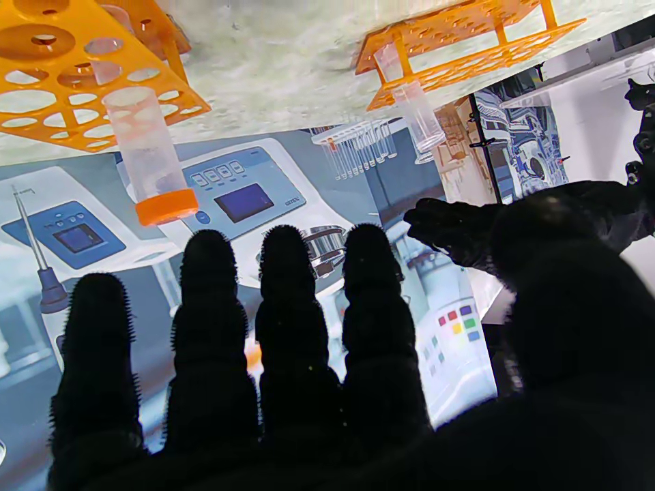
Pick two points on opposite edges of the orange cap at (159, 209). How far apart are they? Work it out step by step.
Real size ~ 3.2 cm
Opposite edges: (138, 215), (195, 199)
Size in pixels = sqrt((195 - 138)**2 + (215 - 199)**2) = 59 px
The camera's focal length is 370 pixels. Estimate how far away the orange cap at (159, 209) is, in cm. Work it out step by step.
Depth = focal length * real size / size in pixels = 370 * 3.2 / 59 = 20.1 cm
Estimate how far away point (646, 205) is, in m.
0.273
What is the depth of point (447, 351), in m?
1.312
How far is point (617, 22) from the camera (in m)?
0.643
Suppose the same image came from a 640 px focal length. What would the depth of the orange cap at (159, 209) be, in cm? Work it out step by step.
Depth = focal length * real size / size in pixels = 640 * 3.2 / 59 = 34.7 cm
